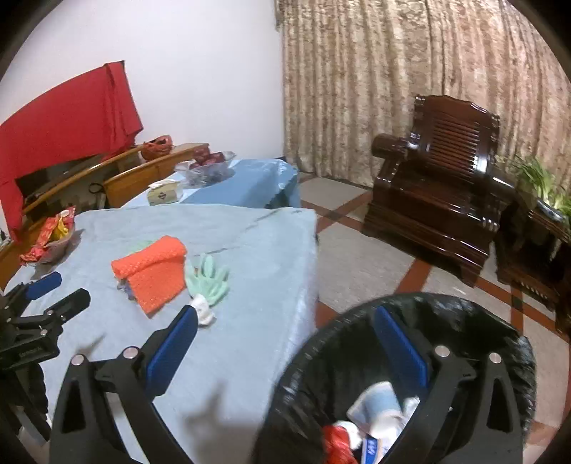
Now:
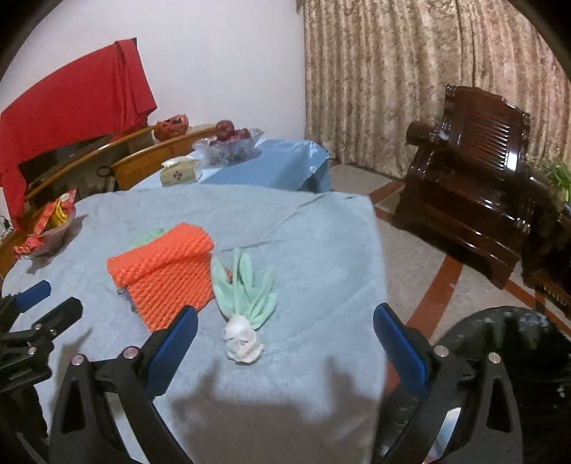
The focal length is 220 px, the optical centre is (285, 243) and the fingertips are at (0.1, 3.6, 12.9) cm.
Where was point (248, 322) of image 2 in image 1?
[205, 299]
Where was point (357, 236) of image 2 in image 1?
[292, 241]
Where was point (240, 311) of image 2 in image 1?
[201, 293]
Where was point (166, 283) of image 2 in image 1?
[154, 276]
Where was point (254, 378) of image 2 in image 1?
[208, 335]
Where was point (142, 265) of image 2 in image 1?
[137, 264]
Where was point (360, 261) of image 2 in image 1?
[290, 259]
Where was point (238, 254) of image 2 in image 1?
[204, 257]
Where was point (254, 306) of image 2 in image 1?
[211, 289]
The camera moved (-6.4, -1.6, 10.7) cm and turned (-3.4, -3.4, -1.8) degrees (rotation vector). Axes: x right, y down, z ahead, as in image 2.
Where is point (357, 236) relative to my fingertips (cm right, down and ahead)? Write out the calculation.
Same point in image 1: (292, 241)
Lens distortion: small
With the camera's turn undone = (292, 241) rotated by (3.4, 3.4, 1.8) degrees = (305, 228)
Parallax in x = 305 - 357 = -52 px
Pixels from centre = 305 - 285 = 20 px
Depth = (focal length * move right - pixels from centre * move ahead) / parallax = (220 * (-6.4) - 20 * 10.7) / (-52) = (-1408 - 214) / (-52) = -1622 / (-52) = 31.2 cm
Right of the camera ~ 10.5 cm
Down from the camera ~ -1.1 cm
Offset = (right, down, depth) - fingertips = (10.5, -1.1, 31.2) - (0.1, 3.6, 12.9) = (10.4, -4.7, 18.3) cm
Is that point where the fingertips would close? no
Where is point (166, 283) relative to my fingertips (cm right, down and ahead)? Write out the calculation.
Same point in image 1: (154, 276)
Lens distortion: significant, but it mostly cancels in the depth
With the camera's turn undone = (154, 276) rotated by (3.4, 3.4, 1.8) degrees = (171, 258)
Parallax in y = 258 - 283 = -25 px
Pixels from centre = 258 - 243 = 15 px
Depth = (focal length * move down - pixels from centre * move ahead) / parallax = (220 * (-1.6) - 15 * 10.7) / (-25) = (-352 - 160.5) / (-25) = -512.5 / (-25) = 20.5 cm
Right of the camera ~ -12.6 cm
Down from the camera ~ 4.3 cm
Offset = (right, down, depth) - fingertips = (-12.6, 4.3, 20.5) - (0.1, 3.6, 12.9) = (-12.7, 0.7, 7.6) cm
Is that point where the fingertips would close? no
